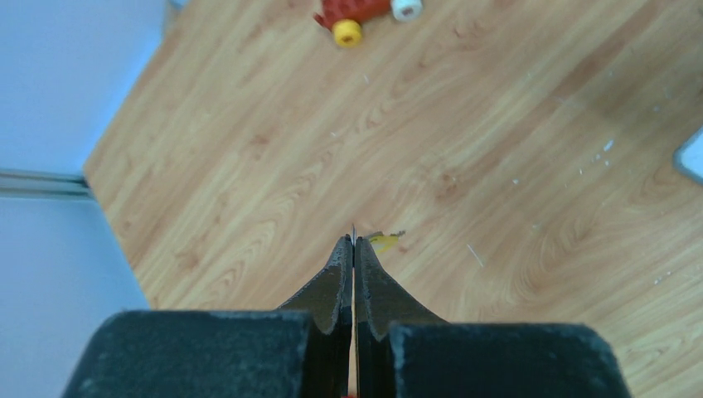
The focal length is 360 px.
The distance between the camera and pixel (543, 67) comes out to 11.5 in.
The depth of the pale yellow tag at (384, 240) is 13.5 in.
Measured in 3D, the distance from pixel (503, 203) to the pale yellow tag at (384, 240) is 4.4 in.
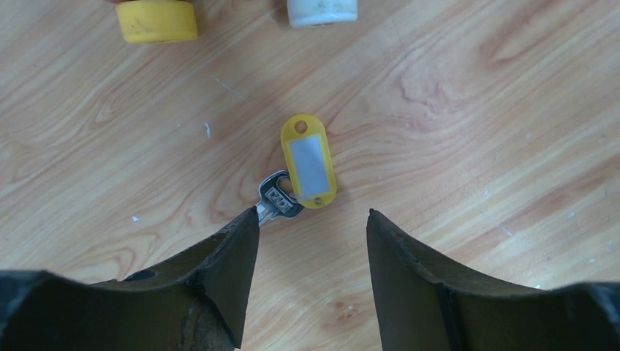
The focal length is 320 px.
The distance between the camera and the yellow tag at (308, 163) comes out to 6.1 in.
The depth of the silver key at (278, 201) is 6.5 in.
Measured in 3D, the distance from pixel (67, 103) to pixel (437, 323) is 6.8 in.
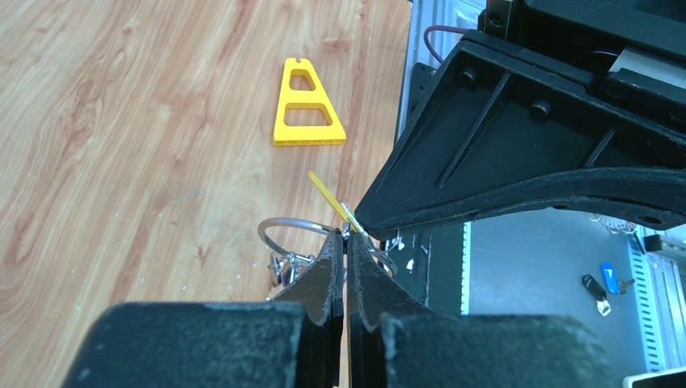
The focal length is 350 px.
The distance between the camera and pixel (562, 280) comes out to 21.1 in.
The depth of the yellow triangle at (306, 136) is 17.8 in.
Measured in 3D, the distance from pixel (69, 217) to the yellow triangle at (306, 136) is 10.5 in.
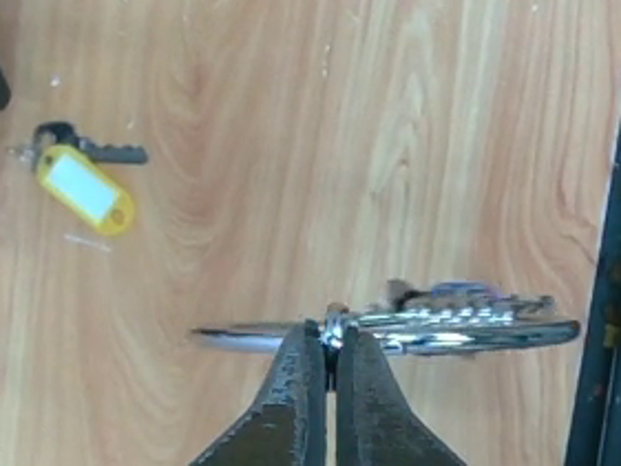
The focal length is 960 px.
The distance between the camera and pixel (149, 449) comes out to 16.3 in.
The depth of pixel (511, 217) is 14.7 in.
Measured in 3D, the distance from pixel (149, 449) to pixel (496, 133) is 7.8 in.
